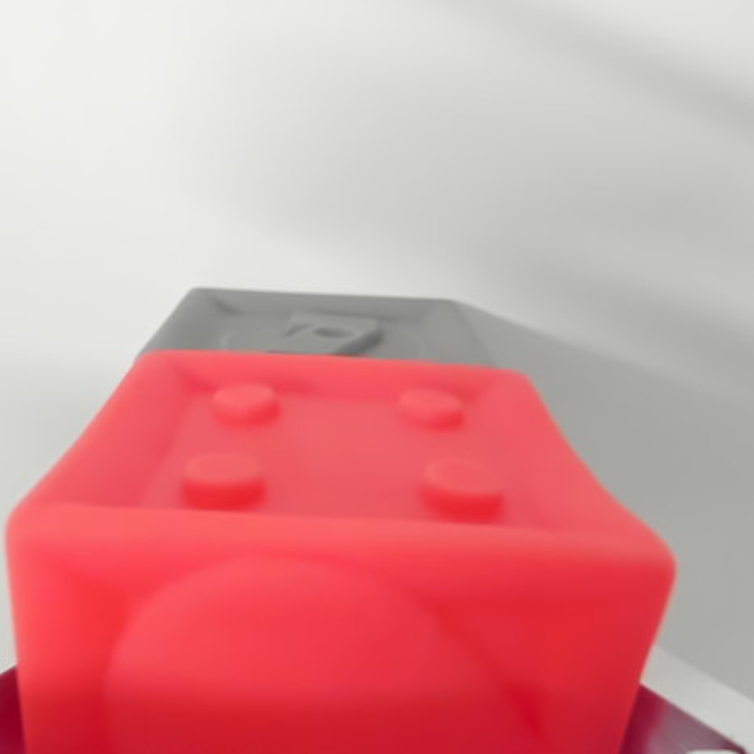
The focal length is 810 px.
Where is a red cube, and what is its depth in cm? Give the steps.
Position in the image: (285, 555)
Opposite edges: (10, 554), (669, 554)
Size in pixels = 669 - 10 = 659 px
Real size: about 5.4 cm
Distance from the camera = focal length * real size / size in pixels = 810 * 5.4 / 659 = 6.6 cm
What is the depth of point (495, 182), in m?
0.16
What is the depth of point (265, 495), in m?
0.07
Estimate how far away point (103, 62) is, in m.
0.15
